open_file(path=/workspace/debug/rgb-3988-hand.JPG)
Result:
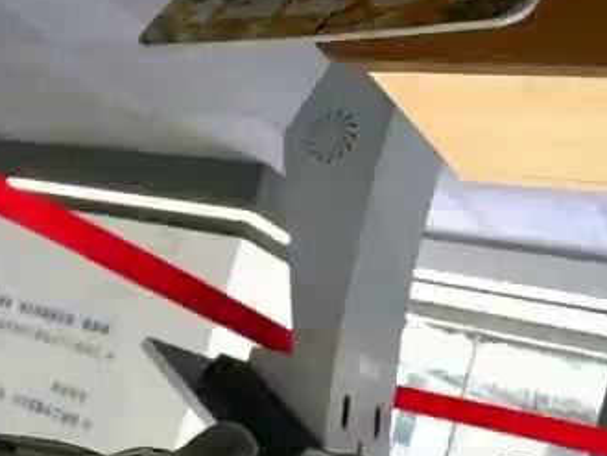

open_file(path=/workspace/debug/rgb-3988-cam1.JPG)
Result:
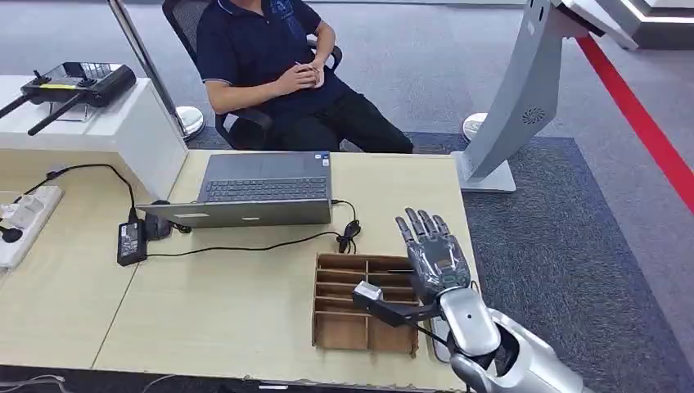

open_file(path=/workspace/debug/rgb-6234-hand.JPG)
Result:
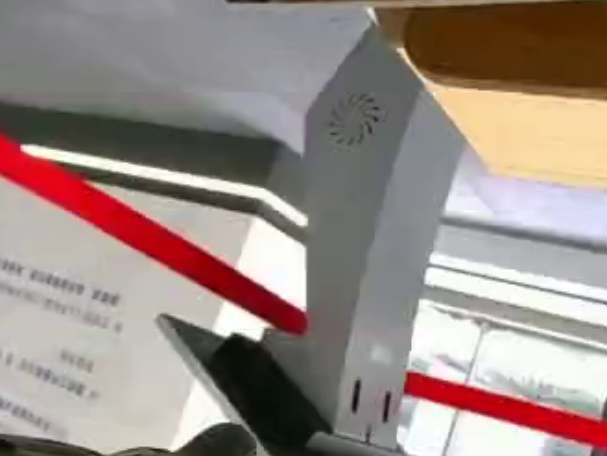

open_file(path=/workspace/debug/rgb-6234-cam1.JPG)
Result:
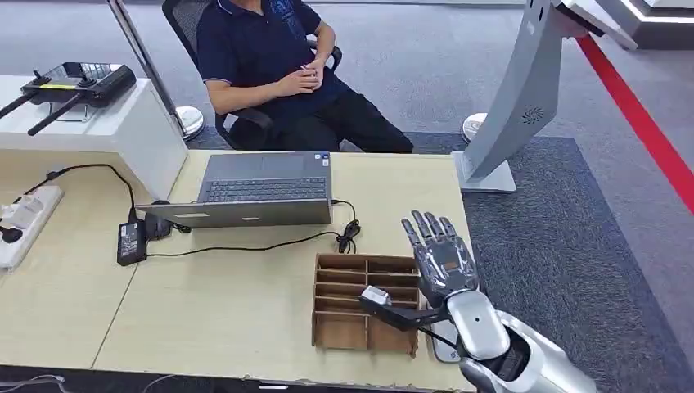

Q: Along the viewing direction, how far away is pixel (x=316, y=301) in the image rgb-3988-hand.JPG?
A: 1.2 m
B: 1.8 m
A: A
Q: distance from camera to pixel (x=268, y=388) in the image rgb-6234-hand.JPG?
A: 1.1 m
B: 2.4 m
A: A
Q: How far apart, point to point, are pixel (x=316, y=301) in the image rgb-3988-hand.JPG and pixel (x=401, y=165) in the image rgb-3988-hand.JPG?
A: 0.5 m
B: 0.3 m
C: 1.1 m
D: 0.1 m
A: B
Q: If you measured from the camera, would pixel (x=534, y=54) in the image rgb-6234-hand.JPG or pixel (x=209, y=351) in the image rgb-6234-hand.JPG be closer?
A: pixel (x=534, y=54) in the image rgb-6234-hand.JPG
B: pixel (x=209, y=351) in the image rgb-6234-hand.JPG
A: A
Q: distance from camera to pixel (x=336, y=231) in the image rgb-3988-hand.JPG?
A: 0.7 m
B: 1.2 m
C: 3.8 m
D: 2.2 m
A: B
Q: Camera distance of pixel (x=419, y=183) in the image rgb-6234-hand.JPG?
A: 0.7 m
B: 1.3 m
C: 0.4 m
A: B
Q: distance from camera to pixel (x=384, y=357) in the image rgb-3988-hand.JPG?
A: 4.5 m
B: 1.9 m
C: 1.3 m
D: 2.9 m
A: C
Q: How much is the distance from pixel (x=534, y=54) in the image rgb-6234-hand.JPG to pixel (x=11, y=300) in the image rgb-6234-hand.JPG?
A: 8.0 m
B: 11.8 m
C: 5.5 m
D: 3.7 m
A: D
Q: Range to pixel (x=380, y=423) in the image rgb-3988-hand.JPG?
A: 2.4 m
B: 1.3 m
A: B
